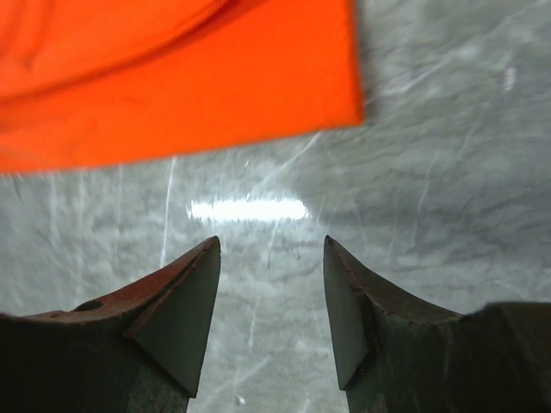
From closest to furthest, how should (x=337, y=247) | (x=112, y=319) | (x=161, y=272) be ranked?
(x=112, y=319) → (x=161, y=272) → (x=337, y=247)

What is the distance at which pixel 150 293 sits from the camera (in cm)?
8.5

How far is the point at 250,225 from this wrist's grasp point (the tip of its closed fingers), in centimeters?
5.7

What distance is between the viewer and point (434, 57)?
0.482 ft

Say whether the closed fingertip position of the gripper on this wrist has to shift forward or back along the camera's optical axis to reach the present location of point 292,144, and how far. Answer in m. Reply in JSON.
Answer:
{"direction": "forward", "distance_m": 0.032}

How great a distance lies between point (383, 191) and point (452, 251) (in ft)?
0.149

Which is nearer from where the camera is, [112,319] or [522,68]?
[112,319]

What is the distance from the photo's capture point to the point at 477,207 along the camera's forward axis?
15.9 cm

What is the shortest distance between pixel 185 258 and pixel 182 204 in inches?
4.22

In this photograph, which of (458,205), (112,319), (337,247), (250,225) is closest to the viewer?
(112,319)

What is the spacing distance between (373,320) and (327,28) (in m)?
0.133

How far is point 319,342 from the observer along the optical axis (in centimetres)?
21.2

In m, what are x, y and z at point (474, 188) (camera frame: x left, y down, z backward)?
(-0.090, -0.007, -0.157)

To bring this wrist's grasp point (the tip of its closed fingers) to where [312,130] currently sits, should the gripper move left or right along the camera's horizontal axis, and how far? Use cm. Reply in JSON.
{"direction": "right", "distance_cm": 2.0}

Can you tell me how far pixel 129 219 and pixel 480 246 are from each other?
218 mm

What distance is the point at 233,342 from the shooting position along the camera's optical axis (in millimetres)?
238

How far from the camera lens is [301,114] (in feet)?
0.540

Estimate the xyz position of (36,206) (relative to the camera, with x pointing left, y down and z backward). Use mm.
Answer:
(197, 1, -268)

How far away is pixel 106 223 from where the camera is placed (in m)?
0.246

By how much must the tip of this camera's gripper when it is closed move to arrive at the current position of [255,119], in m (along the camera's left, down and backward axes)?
(0.009, -0.063, -0.027)

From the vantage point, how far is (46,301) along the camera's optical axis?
11.91 inches

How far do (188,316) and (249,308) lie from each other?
0.418 ft

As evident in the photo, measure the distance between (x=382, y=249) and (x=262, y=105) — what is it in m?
0.098

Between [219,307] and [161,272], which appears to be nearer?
[161,272]

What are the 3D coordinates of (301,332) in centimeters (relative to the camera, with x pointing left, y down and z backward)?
(-1.2, 8.1, -21.5)

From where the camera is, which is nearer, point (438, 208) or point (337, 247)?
point (337, 247)

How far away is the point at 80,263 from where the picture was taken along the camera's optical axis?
0.887ft
